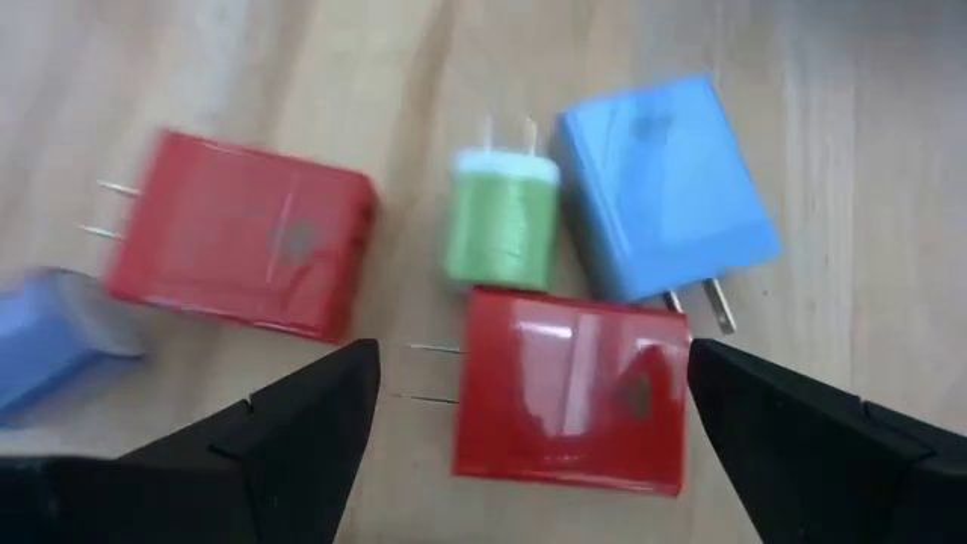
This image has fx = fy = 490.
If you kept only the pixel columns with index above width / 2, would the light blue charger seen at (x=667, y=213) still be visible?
yes
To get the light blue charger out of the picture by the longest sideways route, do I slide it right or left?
left
